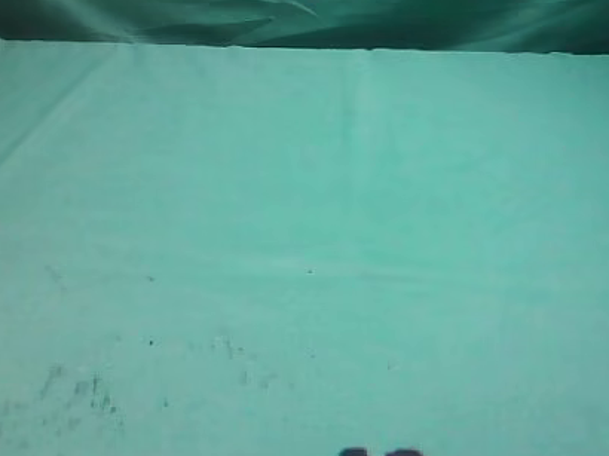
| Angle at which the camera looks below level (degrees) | 33 |
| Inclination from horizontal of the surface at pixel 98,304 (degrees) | 0 |
